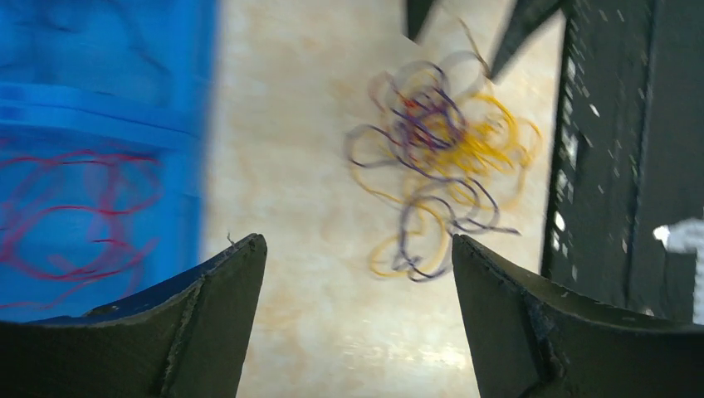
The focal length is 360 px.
Prompt: tool tip to the blue bin near (x=91, y=166), distance please
Give it in mm. A rough figure will do.
Response: around 270 mm

